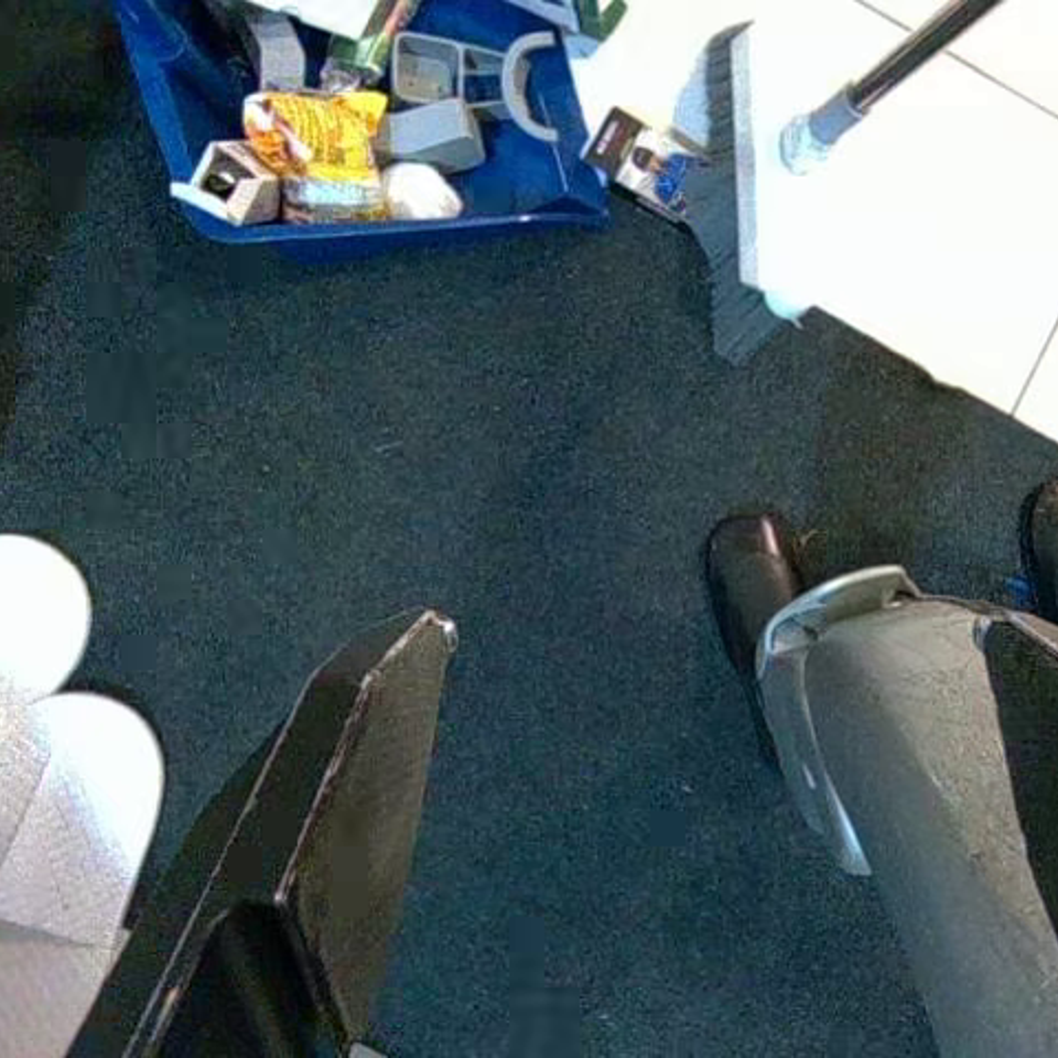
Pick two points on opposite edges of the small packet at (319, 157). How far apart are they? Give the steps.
Physical size ≈ 6.6 cm
Opposite edges: (261, 157), (373, 157)
Size in the image = 373 - 261 = 112 px
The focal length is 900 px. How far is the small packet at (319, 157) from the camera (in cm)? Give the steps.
Depth = focal length · physical size / size in the image = 900 · 6.6 / 112 = 53.0 cm
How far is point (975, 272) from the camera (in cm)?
69.9
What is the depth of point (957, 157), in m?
0.704
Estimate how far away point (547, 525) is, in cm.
64.9
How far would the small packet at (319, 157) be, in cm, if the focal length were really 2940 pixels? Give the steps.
Depth = focal length · physical size / size in the image = 2940 · 6.6 / 112 = 173.2 cm
